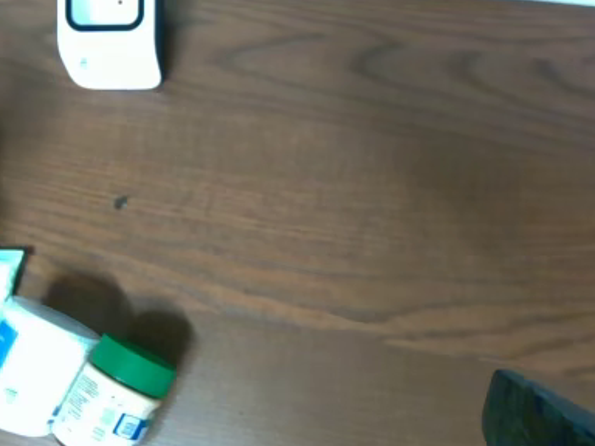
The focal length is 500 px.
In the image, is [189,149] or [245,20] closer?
[189,149]

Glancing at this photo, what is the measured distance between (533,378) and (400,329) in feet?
0.362

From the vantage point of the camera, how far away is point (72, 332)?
35.9cm

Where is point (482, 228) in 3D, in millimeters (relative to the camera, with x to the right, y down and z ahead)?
(158, 5, 466)

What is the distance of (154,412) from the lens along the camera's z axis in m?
0.369

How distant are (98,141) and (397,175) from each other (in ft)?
0.929

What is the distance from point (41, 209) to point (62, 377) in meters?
0.173

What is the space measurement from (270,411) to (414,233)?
19.7 cm

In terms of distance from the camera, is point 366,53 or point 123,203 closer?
point 123,203

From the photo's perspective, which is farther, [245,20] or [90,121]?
[245,20]

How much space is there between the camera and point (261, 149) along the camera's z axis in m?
0.474

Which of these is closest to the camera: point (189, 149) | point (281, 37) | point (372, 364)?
point (372, 364)

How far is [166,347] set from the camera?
42.1cm

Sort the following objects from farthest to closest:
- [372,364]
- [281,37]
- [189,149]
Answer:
[281,37] > [189,149] > [372,364]

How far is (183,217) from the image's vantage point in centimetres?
45.2

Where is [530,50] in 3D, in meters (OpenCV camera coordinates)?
(0.216, -0.163, 0.515)

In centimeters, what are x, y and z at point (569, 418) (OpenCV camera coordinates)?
(4.1, 3.0, 8.4)

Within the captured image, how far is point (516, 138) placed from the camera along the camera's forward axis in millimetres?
490

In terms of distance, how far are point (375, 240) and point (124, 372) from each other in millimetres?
239

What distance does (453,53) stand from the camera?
51.0 centimetres

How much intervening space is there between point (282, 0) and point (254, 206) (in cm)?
21.9

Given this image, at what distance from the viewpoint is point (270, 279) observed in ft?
1.451

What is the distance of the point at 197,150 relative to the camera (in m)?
0.470
